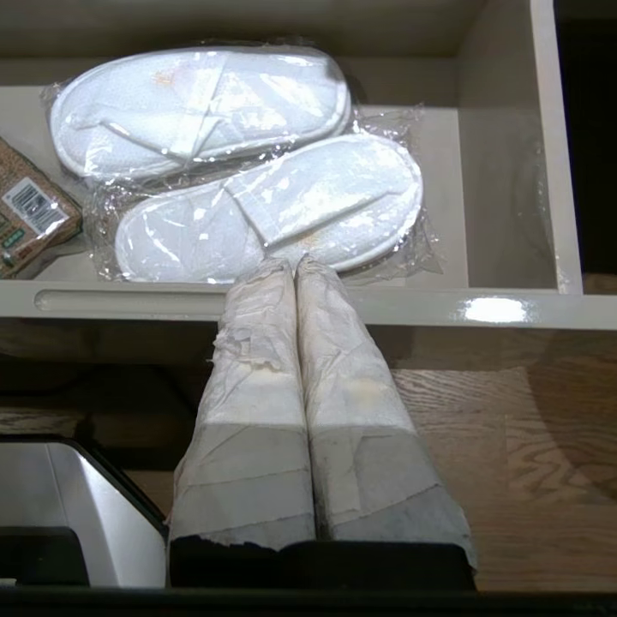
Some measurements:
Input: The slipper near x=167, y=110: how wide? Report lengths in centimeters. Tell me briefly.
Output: Roughly 10.6 cm.
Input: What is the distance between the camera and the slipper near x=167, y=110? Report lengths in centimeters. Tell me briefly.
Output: Its depth is about 48.3 cm.
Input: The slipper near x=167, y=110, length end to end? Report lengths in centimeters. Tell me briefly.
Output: It's 26.5 cm long.
